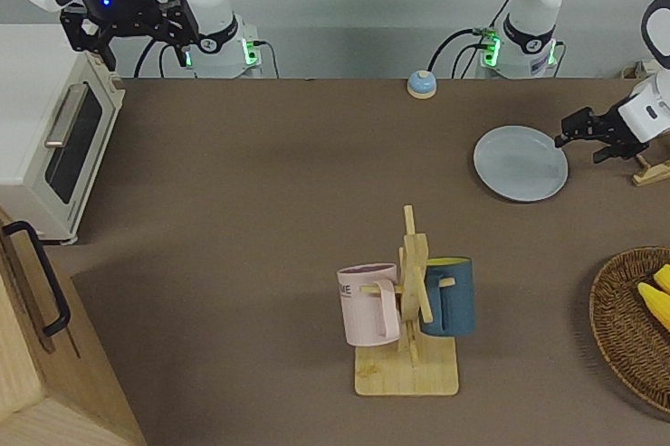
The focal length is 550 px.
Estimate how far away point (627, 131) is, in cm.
89.5
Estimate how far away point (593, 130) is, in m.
0.946
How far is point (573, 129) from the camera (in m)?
0.946
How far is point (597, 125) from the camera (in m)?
0.930
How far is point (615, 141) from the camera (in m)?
0.951
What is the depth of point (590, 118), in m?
0.916
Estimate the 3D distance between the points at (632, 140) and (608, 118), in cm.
5.3
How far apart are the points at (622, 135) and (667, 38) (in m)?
0.173
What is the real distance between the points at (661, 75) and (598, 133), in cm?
14.8
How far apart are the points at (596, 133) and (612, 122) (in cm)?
4.3
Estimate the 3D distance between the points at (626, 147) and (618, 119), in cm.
12.9
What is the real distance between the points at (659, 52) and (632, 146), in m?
0.219
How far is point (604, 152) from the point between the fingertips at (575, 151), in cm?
5.2
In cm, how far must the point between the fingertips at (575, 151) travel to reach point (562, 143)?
5.3
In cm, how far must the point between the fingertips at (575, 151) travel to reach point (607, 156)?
5.6
